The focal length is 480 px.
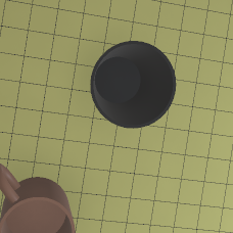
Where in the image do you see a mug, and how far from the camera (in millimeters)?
[34, 221], 535 millimeters

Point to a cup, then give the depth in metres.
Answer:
(133, 84), 0.535 metres

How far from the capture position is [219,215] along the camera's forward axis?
1.891 feet

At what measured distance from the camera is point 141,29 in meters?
0.532

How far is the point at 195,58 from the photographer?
548mm

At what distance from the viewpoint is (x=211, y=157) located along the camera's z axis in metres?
0.566
